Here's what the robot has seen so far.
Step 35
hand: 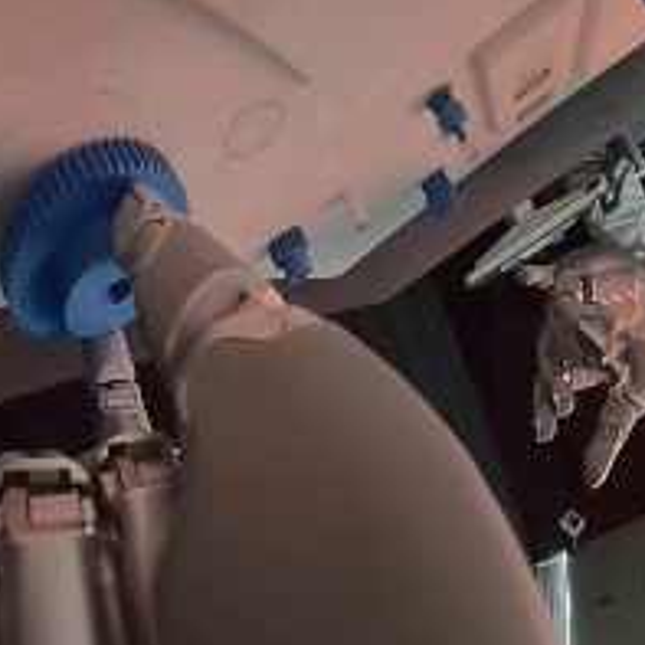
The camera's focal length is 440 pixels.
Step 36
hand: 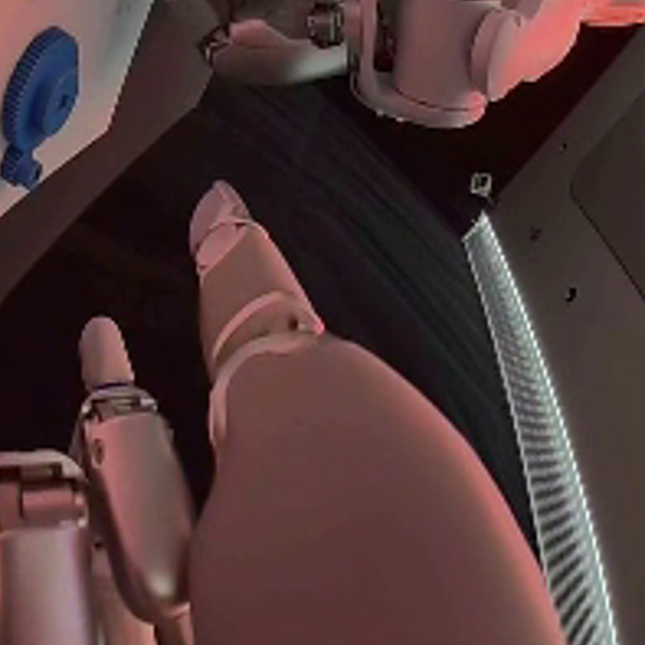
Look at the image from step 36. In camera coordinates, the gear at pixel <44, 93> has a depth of 20.2 cm.
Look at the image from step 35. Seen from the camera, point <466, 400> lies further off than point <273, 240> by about 196.7 cm.
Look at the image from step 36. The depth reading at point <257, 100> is 182.2 cm.
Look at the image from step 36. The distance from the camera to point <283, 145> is 174.2 cm.
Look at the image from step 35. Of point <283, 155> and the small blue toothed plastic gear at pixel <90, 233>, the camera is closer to the small blue toothed plastic gear at pixel <90, 233>.
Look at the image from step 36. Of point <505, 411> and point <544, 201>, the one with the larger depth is point <544, 201>.
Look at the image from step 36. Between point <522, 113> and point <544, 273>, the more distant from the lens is point <522, 113>.
